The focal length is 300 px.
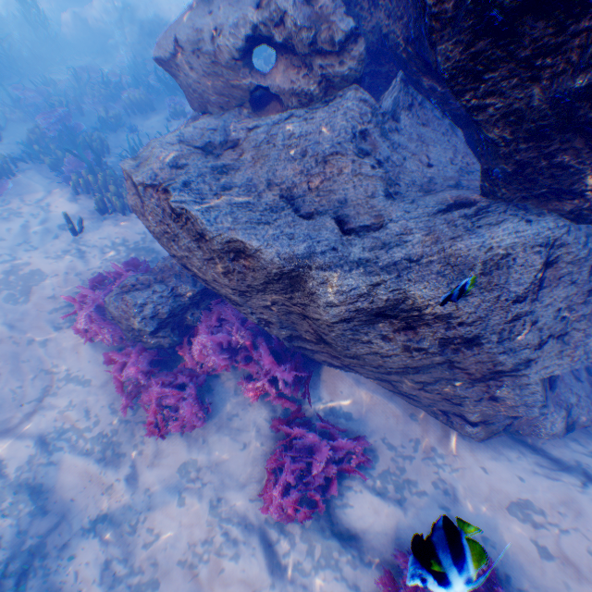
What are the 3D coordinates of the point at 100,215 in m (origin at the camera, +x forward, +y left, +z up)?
(8.82, 5.83, 2.41)

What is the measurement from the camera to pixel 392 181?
427 centimetres

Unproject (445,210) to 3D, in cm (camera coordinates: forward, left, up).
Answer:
(389, -196, 112)

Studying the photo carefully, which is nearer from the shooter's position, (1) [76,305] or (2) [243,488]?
(2) [243,488]

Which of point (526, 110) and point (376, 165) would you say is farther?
point (376, 165)

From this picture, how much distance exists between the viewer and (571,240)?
11.9 ft

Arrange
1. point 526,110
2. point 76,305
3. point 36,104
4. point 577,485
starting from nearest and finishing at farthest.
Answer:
point 526,110 < point 577,485 < point 76,305 < point 36,104

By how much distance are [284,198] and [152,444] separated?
503cm

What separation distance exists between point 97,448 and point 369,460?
197 inches

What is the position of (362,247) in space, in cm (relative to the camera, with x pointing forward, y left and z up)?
(372, -83, 61)

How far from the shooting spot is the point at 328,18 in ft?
13.4

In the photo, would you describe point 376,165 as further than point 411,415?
No

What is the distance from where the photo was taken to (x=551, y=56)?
7.30 ft

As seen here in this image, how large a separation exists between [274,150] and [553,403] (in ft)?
20.9

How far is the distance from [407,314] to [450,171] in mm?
2672

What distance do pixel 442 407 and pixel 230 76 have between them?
6.77 meters

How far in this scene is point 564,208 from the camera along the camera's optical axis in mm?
3502

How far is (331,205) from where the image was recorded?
4105 millimetres

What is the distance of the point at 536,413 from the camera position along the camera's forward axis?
459 cm

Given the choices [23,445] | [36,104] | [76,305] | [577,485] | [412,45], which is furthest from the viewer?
[36,104]

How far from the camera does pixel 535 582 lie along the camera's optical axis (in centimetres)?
385

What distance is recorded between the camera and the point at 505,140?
2959 mm

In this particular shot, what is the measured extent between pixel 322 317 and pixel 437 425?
3.54 metres
